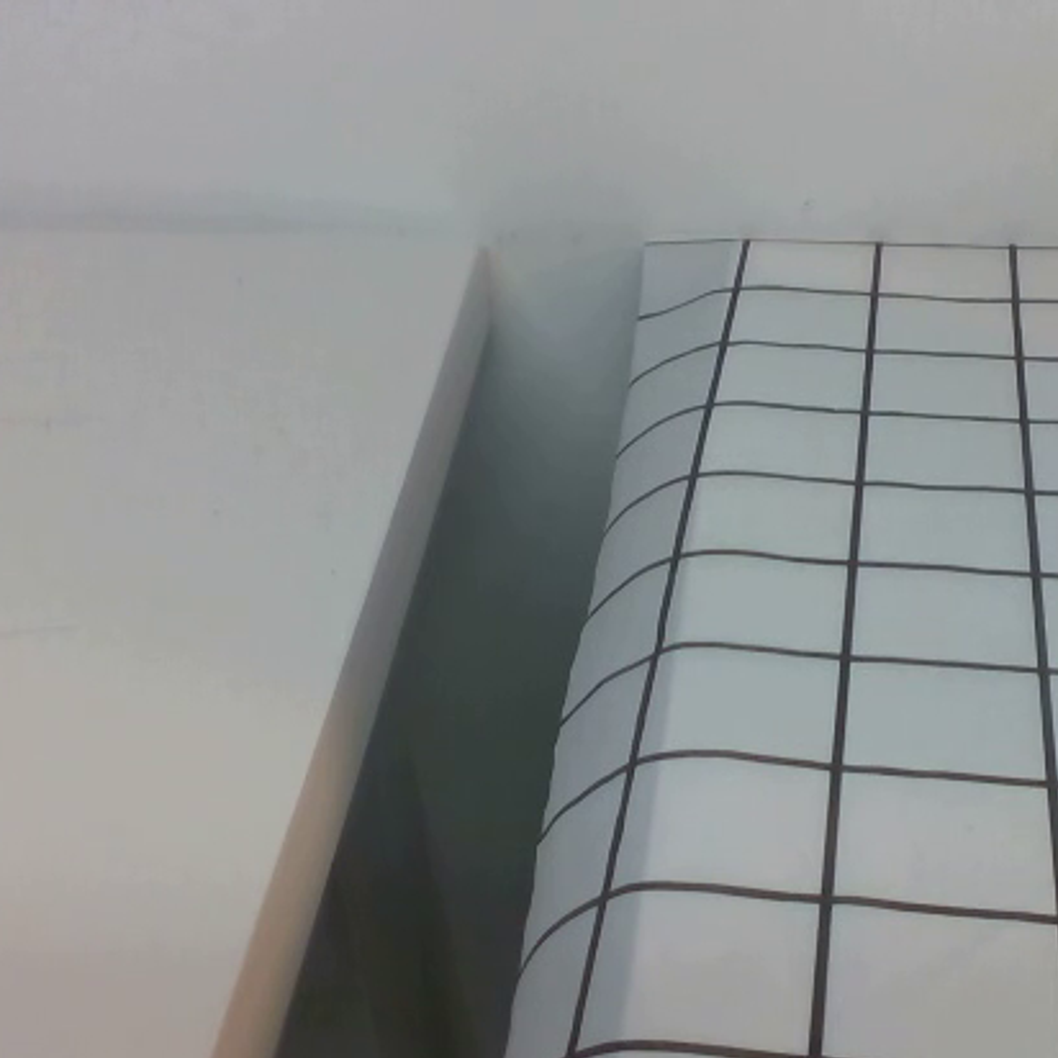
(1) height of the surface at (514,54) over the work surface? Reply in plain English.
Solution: Its height is 6.5 centimeters.
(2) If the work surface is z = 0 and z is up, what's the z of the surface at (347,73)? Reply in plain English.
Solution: It's 5.8 centimeters up.
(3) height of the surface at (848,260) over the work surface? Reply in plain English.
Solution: It's 0.0 centimeters up.
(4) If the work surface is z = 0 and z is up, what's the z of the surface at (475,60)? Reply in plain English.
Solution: It's 6.3 centimeters up.
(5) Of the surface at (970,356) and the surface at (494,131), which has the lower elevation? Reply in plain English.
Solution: It's the surface at (970,356).
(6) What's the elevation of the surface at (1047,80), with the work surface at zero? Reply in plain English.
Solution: Its height is 5.8 centimeters.
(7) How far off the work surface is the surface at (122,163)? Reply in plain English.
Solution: Its height is 2.4 centimeters.
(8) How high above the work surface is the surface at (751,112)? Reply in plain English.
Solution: Its height is 4.7 centimeters.
